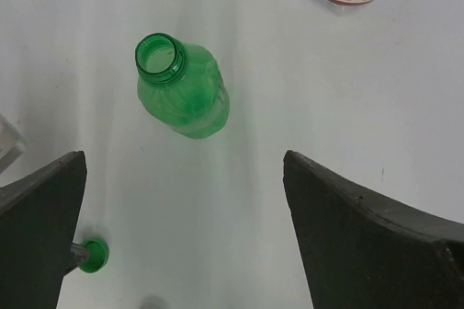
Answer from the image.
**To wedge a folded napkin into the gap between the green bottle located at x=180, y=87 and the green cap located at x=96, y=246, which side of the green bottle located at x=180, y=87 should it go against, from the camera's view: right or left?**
Left

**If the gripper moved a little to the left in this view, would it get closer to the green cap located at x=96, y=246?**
Yes

